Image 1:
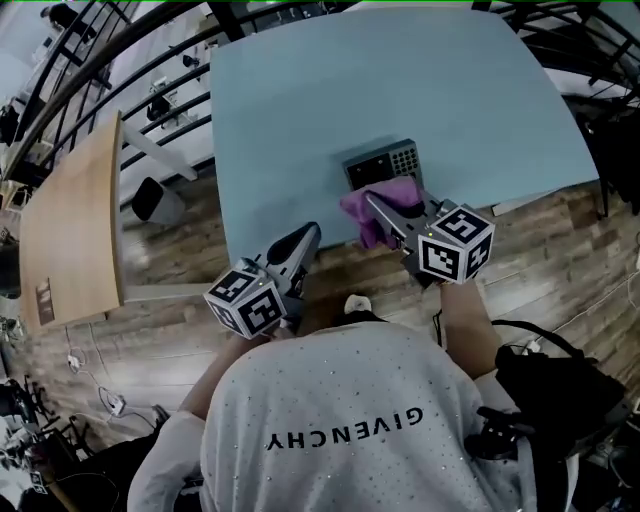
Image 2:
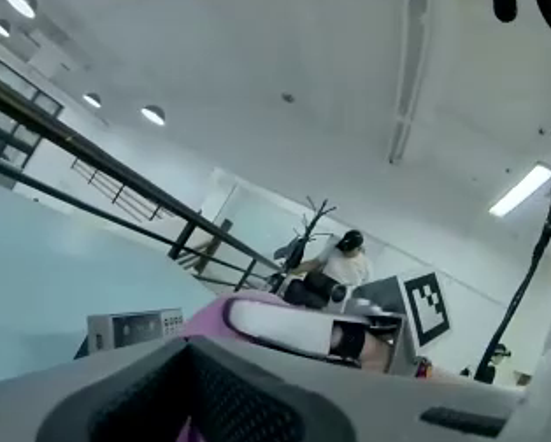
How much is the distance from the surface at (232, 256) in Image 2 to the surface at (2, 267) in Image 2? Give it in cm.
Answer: 455 centimeters.
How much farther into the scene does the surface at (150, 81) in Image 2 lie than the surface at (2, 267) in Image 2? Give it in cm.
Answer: 419 centimeters.
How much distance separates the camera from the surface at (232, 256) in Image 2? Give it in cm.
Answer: 476 centimeters.
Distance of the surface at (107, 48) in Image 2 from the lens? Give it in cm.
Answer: 375 centimeters.
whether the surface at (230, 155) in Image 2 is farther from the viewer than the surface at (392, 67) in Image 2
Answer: Yep.
